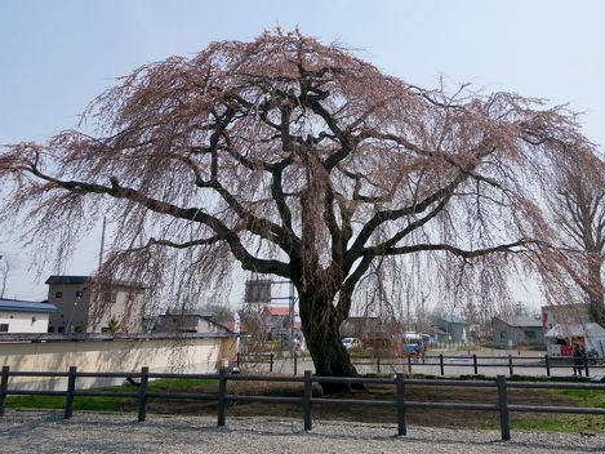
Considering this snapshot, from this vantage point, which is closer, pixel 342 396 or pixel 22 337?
pixel 342 396

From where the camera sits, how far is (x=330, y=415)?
9.49 m

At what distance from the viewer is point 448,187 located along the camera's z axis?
865 cm

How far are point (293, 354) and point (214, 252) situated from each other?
30.4 ft

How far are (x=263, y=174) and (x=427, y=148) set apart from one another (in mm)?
2885

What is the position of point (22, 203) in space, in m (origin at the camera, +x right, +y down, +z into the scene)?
(-5.39, -0.47, 10.09)

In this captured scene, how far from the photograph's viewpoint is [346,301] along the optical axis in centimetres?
1076

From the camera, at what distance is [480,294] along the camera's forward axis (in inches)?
339

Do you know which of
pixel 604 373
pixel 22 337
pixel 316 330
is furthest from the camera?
pixel 604 373

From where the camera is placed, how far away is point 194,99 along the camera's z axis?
883 cm

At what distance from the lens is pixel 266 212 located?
9114 millimetres

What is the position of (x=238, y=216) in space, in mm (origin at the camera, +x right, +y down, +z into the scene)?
(-1098, -197, 8850)

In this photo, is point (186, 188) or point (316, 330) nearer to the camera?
point (186, 188)

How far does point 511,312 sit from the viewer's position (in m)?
8.44

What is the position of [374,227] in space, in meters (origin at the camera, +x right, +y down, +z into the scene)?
(1.40, 0.00, 9.91)

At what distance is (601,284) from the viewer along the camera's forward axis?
8463mm

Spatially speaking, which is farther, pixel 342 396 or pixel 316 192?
pixel 342 396

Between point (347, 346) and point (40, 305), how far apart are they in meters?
22.4

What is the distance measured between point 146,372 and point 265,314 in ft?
7.48

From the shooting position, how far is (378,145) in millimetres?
10118

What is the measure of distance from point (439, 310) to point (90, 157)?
22.5 ft

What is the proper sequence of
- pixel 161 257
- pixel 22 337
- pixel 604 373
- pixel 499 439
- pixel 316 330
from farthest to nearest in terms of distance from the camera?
pixel 604 373 > pixel 22 337 > pixel 316 330 > pixel 161 257 > pixel 499 439

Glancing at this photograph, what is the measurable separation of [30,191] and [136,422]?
16.2 ft
